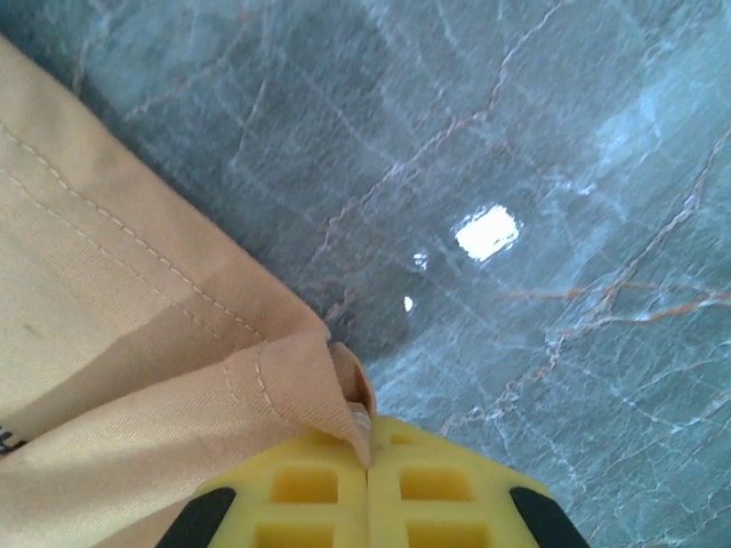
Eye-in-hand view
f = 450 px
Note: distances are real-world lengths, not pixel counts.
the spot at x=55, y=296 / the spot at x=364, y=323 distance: 0.06 meters
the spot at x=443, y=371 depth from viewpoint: 0.11 meters
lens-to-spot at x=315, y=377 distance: 0.09 meters
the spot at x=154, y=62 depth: 0.08 meters
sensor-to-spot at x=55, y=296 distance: 0.09 meters
